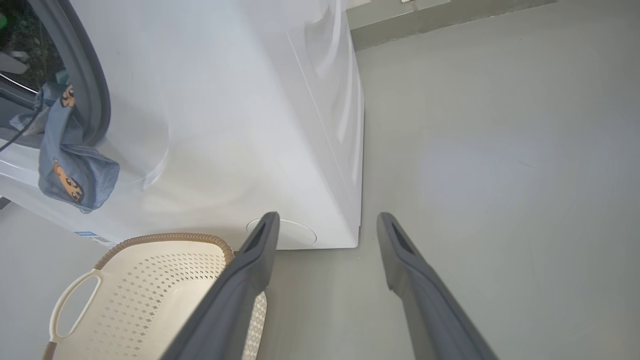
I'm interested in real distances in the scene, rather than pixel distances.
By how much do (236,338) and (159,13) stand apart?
179 mm

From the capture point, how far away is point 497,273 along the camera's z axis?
0.315 metres

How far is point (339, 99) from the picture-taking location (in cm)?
35.0

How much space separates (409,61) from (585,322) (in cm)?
68.7

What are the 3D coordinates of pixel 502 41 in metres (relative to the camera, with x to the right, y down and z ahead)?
(0.495, -0.375, 0.643)

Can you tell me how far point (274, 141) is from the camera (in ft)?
0.709

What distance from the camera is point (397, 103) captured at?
0.608 m

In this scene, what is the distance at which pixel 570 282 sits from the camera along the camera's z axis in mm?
281

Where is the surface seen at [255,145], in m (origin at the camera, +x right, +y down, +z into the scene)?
(-0.058, -0.031, 0.223)

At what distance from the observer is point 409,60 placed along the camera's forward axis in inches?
28.39

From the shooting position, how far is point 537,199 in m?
0.356

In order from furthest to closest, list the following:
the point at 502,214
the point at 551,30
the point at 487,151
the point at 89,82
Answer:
the point at 551,30 → the point at 487,151 → the point at 502,214 → the point at 89,82

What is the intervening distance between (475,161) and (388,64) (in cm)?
44.7

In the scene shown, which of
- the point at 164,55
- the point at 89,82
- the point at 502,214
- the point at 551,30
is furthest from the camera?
the point at 551,30

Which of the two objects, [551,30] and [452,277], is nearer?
[452,277]

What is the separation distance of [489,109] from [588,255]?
31.9cm

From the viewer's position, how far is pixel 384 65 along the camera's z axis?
29.32 inches

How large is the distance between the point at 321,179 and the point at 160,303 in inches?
16.70

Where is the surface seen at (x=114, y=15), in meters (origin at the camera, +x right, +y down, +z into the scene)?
(-0.140, -0.112, 0.159)

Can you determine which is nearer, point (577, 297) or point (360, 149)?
point (577, 297)

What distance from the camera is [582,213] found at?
32.3cm

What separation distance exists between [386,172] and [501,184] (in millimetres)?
186
